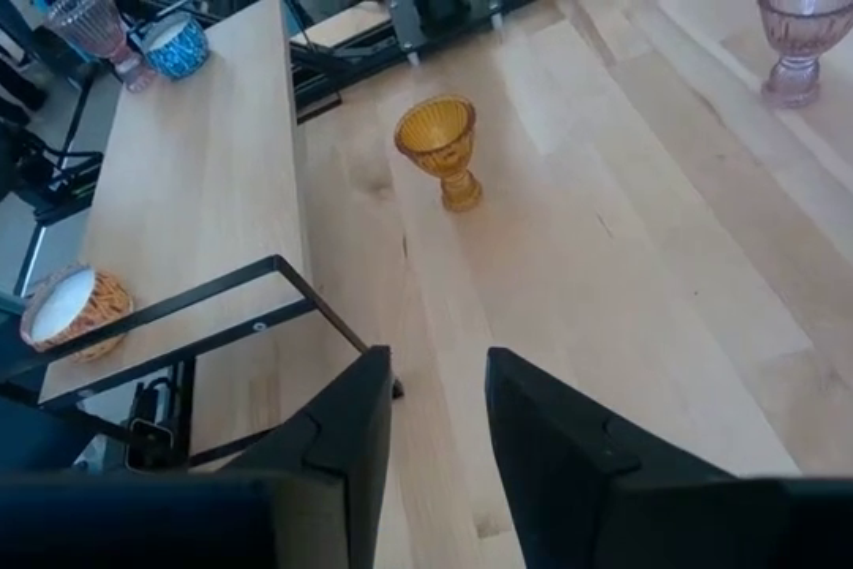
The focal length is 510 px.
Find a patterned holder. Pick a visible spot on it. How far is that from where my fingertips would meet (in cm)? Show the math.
Where the fingertips would meet: at (445, 369), depth ≈ 10.9 cm
Patterned holder: at (108, 307), depth ≈ 31.6 cm
Ahead = object depth - fingertip depth = 31.6 - 10.9 = 20.7 cm
Right of the fingertips ≈ -18.9 cm
Down from the fingertips ≈ -0.3 cm
Total distance = √(ahead² + right² + down²) = √(20.7² + (-18.9)² + (-0.3)²) = 28.0 cm
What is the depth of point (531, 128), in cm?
50.1
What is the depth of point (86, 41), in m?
0.478
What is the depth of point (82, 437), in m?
1.015
